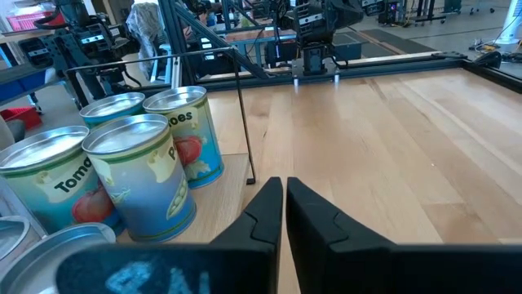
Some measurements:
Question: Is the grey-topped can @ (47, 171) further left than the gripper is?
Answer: yes

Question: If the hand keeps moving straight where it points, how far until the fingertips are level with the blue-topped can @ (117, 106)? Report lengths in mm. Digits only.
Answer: 178

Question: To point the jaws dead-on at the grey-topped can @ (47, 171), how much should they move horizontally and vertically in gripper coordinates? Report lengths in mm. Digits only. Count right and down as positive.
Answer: [-170, 30]

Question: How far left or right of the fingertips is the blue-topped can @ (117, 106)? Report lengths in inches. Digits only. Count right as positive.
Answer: -6.4

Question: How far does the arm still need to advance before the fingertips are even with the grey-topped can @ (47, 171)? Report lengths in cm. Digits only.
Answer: 8.0

